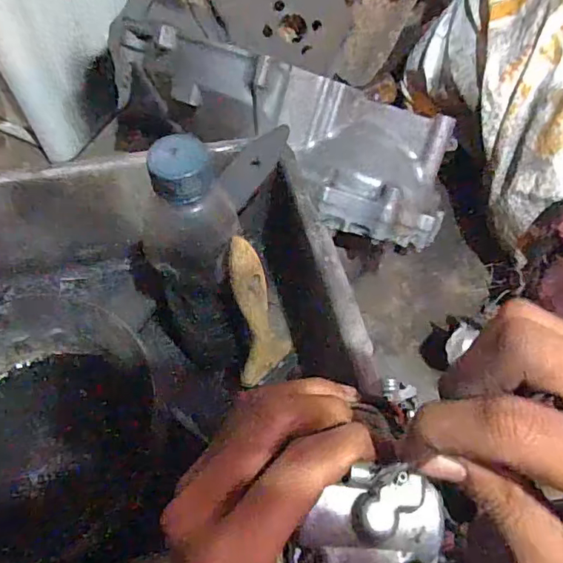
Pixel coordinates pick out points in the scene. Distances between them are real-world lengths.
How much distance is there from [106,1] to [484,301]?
88.6cm

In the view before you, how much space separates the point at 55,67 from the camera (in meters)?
0.908

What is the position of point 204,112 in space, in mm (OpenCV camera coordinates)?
(-90, -198, 605)

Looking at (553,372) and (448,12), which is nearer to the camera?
(553,372)

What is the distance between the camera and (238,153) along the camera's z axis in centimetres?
42.1

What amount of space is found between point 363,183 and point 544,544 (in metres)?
0.465

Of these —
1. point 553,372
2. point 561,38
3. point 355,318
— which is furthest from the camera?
point 561,38

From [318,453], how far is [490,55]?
33.06 inches

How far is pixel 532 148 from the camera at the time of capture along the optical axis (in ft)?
2.564

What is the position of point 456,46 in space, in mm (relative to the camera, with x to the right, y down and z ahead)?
(313, -420, 919)

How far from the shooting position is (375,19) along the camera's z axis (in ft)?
3.369

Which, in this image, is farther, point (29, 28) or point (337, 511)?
point (29, 28)

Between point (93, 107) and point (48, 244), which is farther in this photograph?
point (93, 107)

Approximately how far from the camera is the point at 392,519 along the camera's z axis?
184 millimetres

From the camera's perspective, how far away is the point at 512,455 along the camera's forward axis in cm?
14.4

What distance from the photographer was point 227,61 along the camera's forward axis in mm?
574

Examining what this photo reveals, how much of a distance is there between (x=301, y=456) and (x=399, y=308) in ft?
2.487

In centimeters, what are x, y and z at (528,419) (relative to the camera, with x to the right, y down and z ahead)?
(7.0, 3.9, 14.5)

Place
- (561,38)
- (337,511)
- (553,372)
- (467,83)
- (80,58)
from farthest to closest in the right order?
(80,58), (467,83), (561,38), (337,511), (553,372)

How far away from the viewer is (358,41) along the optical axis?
3.439 feet

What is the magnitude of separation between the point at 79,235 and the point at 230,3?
0.667 m

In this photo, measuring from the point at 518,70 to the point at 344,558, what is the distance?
81.7cm

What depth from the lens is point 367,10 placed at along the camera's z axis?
101.8 cm
